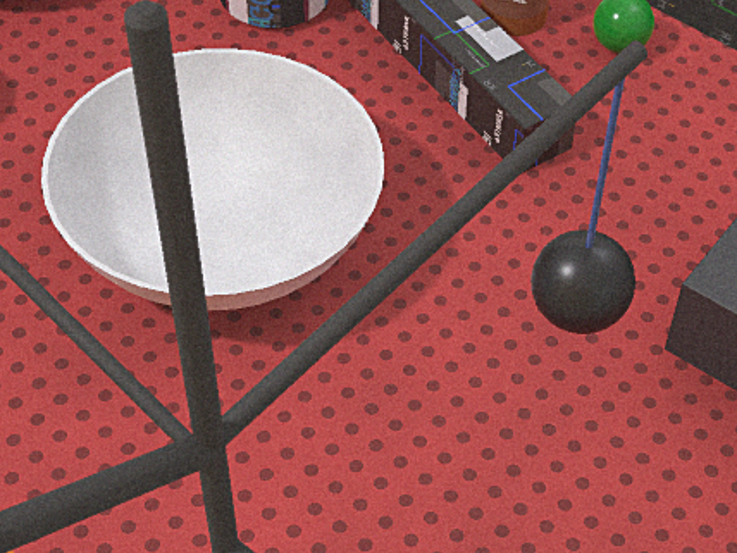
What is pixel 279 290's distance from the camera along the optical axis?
76.7 cm

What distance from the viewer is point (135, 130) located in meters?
0.87

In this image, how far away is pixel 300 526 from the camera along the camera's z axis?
735mm

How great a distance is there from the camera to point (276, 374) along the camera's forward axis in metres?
0.42

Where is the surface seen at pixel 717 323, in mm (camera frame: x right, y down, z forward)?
(184, 24, 761)

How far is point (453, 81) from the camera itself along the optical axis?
908 mm

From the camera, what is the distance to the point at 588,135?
91.1 cm

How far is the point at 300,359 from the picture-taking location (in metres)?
0.42

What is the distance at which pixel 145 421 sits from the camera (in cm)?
77.5

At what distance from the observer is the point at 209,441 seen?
1.331ft
